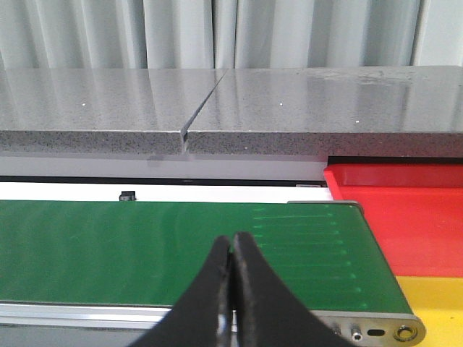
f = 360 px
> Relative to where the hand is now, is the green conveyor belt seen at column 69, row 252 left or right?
Left for the green conveyor belt seen at column 69, row 252.
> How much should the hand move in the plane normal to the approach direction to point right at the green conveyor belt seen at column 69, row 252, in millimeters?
Move 145 mm left and 112 mm down.
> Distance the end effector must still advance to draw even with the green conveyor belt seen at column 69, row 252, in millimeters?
Something like 170 mm.
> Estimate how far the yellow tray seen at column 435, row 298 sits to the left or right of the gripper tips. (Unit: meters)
From here, 0.185 m right.
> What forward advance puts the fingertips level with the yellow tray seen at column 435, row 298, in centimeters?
17.0 cm ahead.
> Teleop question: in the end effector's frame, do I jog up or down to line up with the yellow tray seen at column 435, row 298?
The gripper should go down.
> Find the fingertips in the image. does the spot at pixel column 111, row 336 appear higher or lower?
In the image, the spot at pixel column 111, row 336 appears lower than the fingertips.
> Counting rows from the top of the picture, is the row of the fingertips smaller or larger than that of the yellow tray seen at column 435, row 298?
The row number is smaller for the fingertips.
